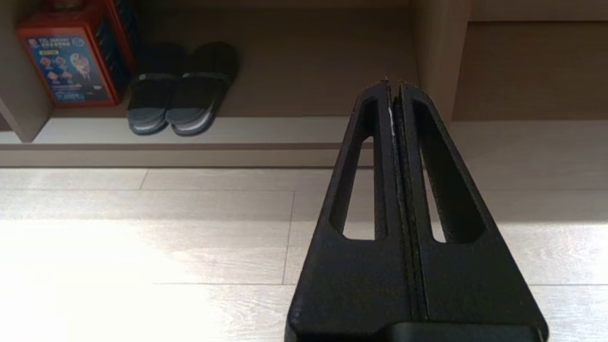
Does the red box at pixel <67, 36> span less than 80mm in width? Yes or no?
no
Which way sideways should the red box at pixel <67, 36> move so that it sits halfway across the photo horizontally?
right
